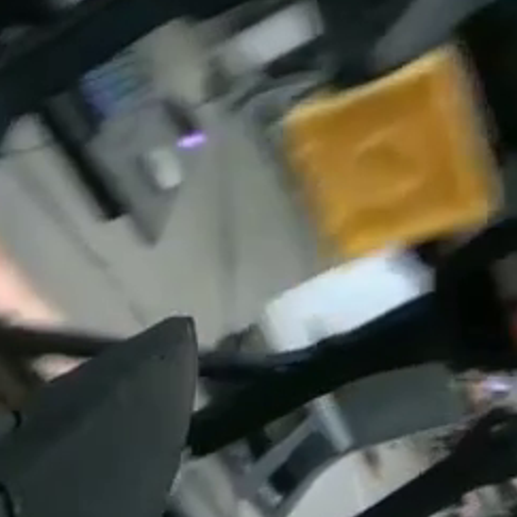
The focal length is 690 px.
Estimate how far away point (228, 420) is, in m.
0.65
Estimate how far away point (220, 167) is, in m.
4.78
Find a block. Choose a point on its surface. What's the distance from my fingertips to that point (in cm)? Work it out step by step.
Where the fingertips would meet: at (420, 342), depth ~ 11.0 cm
Block: at (390, 152), depth ~ 12.7 cm
Ahead = object depth - fingertip depth = 12.7 - 11.0 = 1.7 cm
Right of the fingertips ~ -0.4 cm
Down from the fingertips ~ -3.2 cm
Total distance = sqrt(ahead**2 + right**2 + down**2) = sqrt(1.7**2 + (-0.4)**2 + (-3.2)**2) = 3.6 cm
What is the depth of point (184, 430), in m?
0.10
